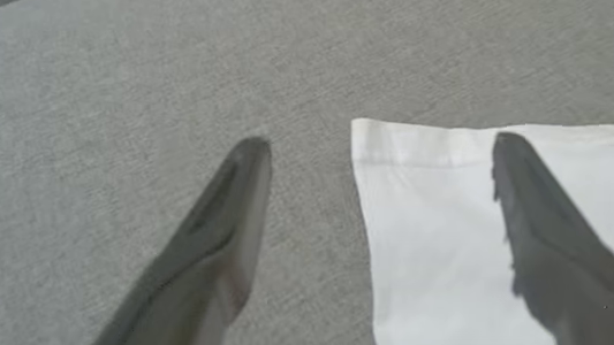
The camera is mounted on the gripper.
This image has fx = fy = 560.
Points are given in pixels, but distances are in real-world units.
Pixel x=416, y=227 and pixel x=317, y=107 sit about 68 mm from each other.
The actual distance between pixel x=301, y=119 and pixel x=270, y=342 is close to 88 mm.
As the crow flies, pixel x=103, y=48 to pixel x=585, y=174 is 218 mm.
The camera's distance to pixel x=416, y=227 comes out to 208 mm.
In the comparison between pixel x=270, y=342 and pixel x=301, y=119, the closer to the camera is pixel x=270, y=342.
